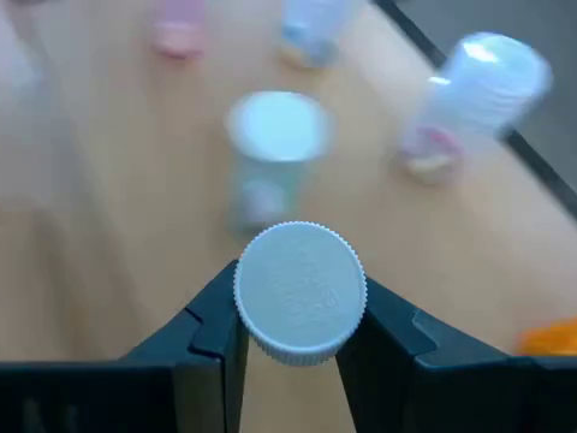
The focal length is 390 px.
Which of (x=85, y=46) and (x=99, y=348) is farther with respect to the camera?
(x=85, y=46)

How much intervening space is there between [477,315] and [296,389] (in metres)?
0.084

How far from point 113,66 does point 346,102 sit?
4.74 inches

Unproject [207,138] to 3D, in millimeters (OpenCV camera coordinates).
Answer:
(-38, -36, 181)

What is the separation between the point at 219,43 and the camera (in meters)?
0.209

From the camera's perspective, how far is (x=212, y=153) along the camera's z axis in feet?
0.581

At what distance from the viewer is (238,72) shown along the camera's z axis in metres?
0.202

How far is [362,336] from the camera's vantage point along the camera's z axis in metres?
0.080

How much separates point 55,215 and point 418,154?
18.6 centimetres

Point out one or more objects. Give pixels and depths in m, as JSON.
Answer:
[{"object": "white-capped bottle", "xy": [301, 291], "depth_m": 0.076}]

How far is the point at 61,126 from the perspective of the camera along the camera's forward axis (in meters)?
0.219

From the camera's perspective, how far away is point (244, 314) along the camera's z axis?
0.074m

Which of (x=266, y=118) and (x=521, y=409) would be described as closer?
(x=521, y=409)

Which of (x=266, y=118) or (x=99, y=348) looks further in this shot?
(x=99, y=348)

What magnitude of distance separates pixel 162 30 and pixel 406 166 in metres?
0.147

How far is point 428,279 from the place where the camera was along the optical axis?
17.2cm

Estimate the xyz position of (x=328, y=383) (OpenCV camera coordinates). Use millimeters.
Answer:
(15, 62, 147)

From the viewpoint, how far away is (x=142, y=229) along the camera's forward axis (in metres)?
0.156
